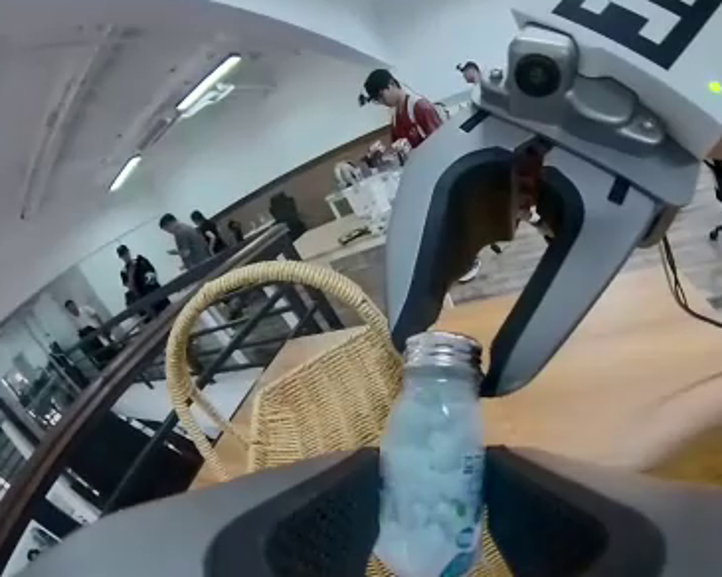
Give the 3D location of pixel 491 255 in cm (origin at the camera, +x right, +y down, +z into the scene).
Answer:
(111.5, -29.6, 241.1)

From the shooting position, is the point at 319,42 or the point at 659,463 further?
the point at 319,42

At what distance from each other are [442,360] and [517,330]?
0.091 ft

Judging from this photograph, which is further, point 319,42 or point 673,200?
point 319,42

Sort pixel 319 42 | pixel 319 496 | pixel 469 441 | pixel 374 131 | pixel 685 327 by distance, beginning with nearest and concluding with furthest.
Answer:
pixel 319 496, pixel 469 441, pixel 685 327, pixel 319 42, pixel 374 131

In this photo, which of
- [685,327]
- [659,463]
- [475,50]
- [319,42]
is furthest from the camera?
[475,50]

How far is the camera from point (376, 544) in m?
0.083

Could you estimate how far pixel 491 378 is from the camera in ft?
0.302

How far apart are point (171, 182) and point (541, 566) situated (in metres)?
6.418

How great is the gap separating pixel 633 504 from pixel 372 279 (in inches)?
121.90

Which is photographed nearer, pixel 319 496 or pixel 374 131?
pixel 319 496

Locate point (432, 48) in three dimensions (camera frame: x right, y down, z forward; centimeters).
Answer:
(80.4, -325.6, 337.1)

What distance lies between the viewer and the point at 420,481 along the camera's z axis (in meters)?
0.082

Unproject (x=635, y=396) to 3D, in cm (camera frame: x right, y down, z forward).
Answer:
(35.0, 14.0, 27.1)

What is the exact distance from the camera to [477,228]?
0.476 feet

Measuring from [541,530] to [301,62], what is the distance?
17.153ft

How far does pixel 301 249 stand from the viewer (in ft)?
6.608

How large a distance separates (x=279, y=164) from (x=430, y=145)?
17.412 feet

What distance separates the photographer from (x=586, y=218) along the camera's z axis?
0.088 meters

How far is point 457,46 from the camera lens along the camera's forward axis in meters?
3.270

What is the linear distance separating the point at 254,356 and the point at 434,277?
7.599 ft

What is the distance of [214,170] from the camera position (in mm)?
4929

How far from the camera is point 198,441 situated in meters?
0.165
